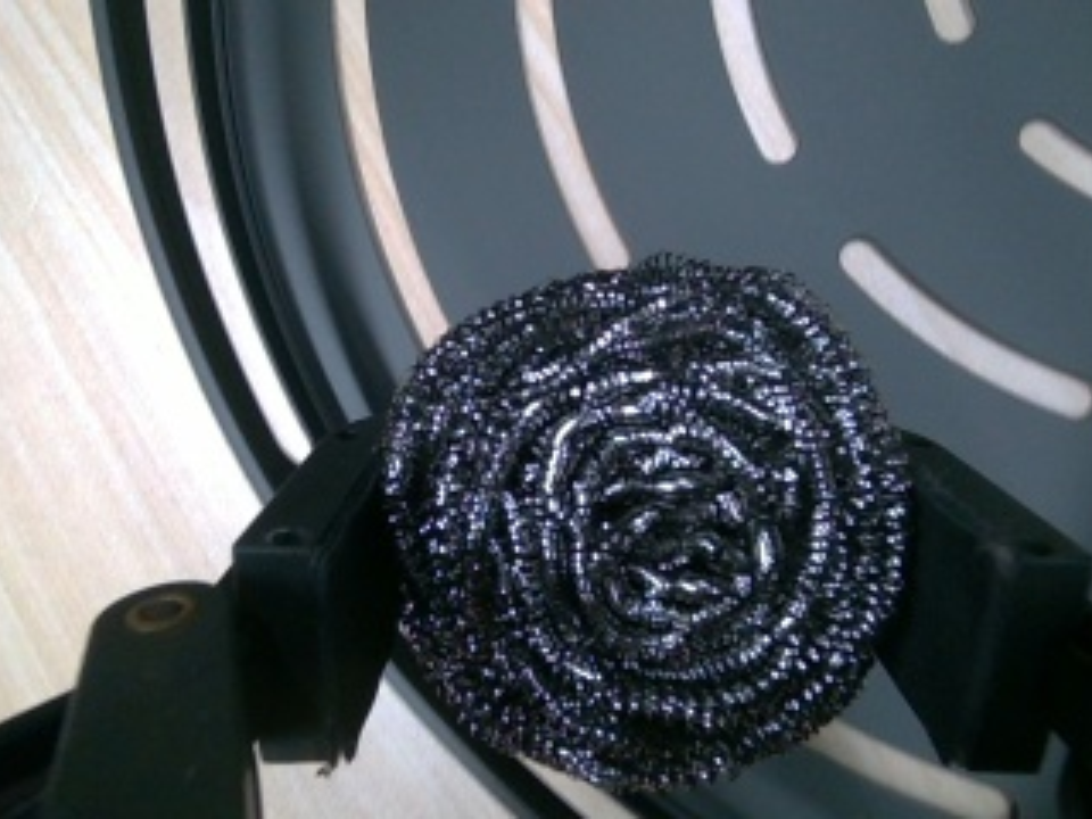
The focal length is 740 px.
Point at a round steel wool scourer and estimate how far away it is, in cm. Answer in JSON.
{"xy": [646, 486], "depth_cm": 6.2}
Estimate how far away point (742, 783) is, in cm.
15.1
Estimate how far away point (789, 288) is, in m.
0.067
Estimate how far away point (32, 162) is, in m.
0.170
